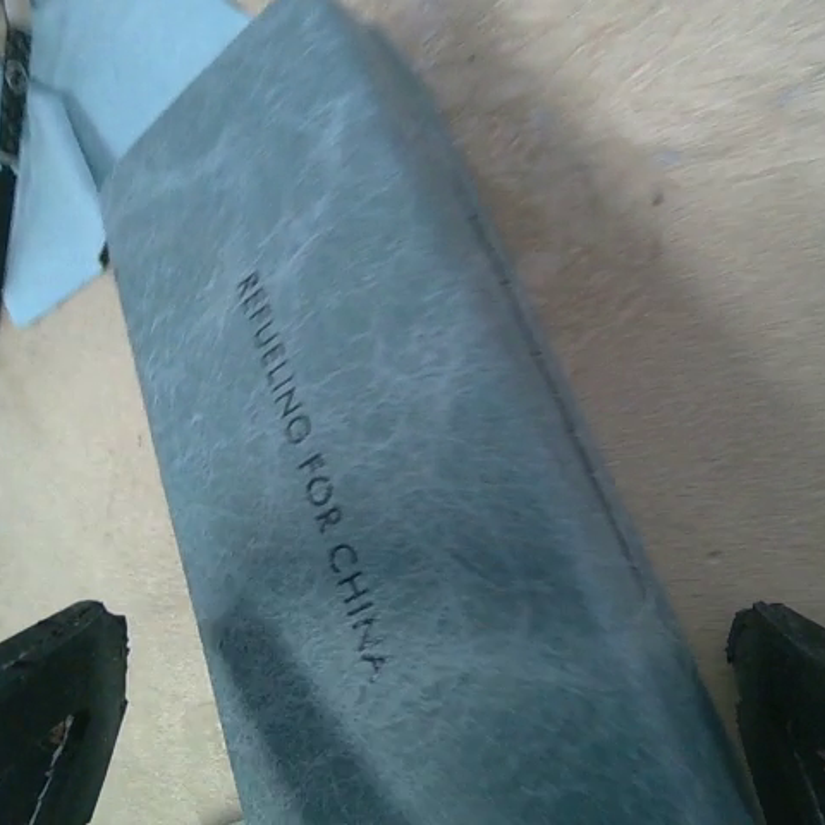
**How far vertically does the light-blue cloth at (x=110, y=64) sit from the gripper's forward line, in the gripper's own frame? No need to be exact. Reply in plain English.**
That's 77mm up, gripper frame.

**Please report the left/right offset of the light-blue cloth at (x=110, y=64) from the gripper. No need to be exact. Reply in plain English.**
Around 99mm left.

**Along the approach direction, how far must the gripper still advance to reach the light-blue cloth at (x=110, y=64)? No need to be exact. Reply in plain English.**
Approx. 158mm.

